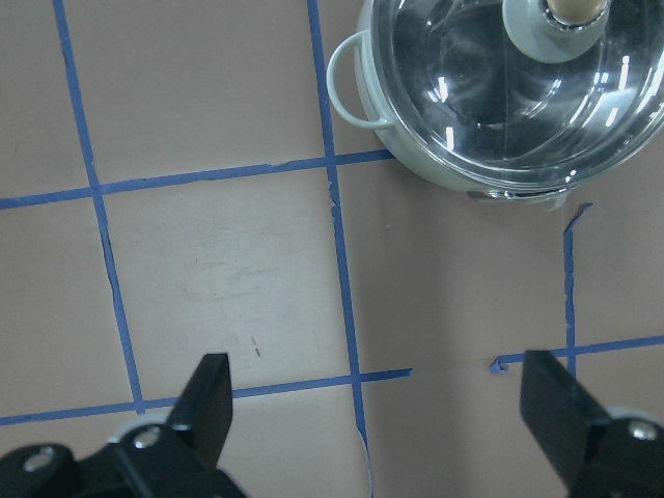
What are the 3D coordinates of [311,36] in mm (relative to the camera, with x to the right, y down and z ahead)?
(-23, -210, 472)

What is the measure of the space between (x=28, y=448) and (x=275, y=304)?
406mm

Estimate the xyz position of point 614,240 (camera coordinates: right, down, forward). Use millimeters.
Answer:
(295, -11, 506)

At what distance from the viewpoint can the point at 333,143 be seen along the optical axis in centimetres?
48.4

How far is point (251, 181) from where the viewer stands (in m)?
0.485

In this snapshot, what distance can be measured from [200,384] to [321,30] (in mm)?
430

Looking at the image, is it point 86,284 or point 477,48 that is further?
point 86,284

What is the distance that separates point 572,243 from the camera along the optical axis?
504mm

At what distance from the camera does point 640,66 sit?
0.360 meters

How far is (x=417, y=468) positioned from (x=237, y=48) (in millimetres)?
476

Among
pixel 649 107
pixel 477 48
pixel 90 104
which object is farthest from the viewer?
pixel 90 104

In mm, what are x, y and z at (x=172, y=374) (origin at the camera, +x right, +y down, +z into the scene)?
(-170, 129, 505)

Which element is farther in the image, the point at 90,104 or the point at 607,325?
the point at 607,325

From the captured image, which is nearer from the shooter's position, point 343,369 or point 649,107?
point 649,107

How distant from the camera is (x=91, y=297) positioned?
0.493 metres

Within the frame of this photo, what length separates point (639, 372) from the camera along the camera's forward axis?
521 mm

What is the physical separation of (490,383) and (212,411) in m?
0.454

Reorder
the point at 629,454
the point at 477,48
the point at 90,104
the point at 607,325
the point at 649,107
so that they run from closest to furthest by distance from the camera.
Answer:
the point at 629,454 < the point at 649,107 < the point at 477,48 < the point at 90,104 < the point at 607,325

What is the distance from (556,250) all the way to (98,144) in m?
0.479

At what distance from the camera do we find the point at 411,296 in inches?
19.82

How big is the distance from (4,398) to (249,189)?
33.9cm

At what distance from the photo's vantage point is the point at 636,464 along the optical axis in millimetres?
92

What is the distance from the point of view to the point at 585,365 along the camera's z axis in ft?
1.700
